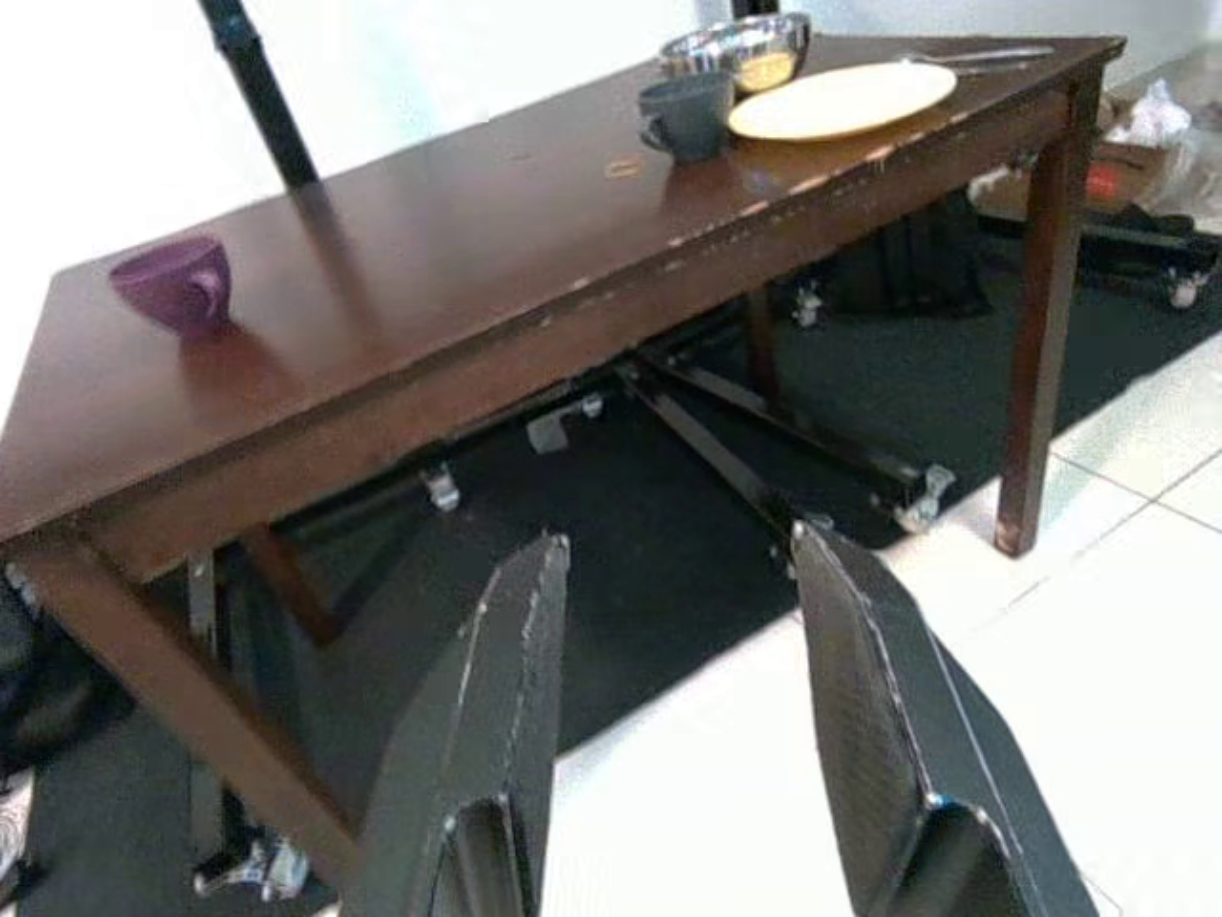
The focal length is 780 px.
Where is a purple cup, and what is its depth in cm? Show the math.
Location: (178, 281)
Edges: (132, 308), (229, 275)
Span in pixels = √((229 − 132)² + (308 − 275)²) = 102 px
True span ≈ 7.5 cm
Distance from the camera = focal length × true span ÷ span in pixels = 780 × 7.5 ÷ 102 = 57.4 cm
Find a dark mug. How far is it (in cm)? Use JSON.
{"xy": [682, 113], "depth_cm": 67.3}
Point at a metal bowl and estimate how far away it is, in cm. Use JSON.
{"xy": [736, 54], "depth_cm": 78.9}
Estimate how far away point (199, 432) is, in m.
0.478
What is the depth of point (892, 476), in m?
1.056
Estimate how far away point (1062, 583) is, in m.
1.009
